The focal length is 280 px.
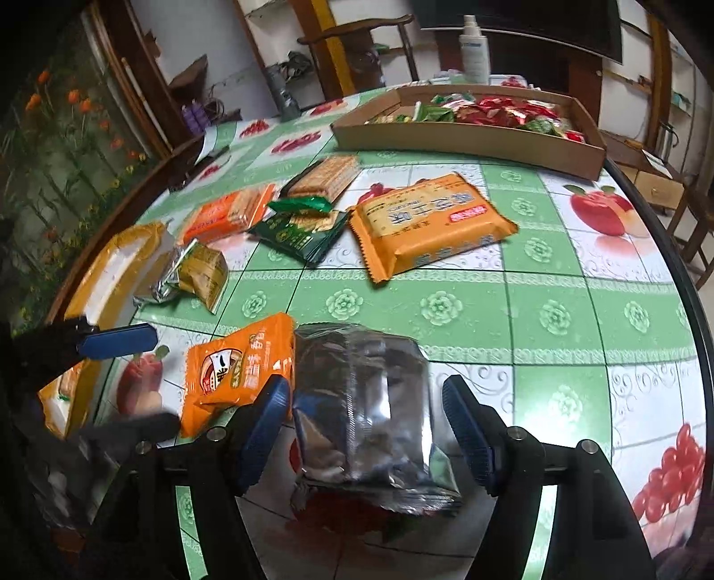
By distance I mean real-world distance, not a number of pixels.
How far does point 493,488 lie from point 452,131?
274mm

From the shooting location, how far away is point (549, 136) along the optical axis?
0.164 m

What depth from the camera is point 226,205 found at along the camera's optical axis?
25.0cm

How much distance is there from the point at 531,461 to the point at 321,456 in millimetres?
66

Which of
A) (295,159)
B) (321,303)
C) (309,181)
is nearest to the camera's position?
(321,303)

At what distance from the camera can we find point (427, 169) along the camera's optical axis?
232mm

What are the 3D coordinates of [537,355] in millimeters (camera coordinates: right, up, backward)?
(87, -24, -118)

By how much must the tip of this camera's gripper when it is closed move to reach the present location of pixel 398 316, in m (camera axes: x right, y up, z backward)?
(0.018, 0.032, -0.022)

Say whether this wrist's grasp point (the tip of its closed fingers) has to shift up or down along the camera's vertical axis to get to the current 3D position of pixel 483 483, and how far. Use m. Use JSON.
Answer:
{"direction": "down", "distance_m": 0.017}

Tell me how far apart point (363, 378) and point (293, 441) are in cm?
6.2

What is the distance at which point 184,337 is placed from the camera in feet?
0.606

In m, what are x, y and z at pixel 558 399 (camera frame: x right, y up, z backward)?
(0.093, -0.044, -0.102)

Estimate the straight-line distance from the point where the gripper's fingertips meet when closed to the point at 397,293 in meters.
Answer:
0.057

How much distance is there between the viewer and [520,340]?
125mm

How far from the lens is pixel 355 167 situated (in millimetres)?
241

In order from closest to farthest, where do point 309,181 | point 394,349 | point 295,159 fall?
1. point 394,349
2. point 309,181
3. point 295,159

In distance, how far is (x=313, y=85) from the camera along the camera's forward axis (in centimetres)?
113.8

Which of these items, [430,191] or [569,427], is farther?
[430,191]

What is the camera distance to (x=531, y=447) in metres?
0.063

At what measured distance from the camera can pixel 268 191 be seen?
0.257 meters

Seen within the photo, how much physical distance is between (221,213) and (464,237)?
0.232 meters

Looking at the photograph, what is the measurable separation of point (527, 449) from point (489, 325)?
8.1cm

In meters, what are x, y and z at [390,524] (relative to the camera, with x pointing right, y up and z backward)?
(0.011, -0.095, -0.092)

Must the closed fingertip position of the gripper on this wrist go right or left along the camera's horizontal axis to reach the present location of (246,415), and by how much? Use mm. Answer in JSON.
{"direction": "left", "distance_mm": 42}

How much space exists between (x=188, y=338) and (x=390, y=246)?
0.548ft

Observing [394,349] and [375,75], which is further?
[375,75]

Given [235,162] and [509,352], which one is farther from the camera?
[235,162]
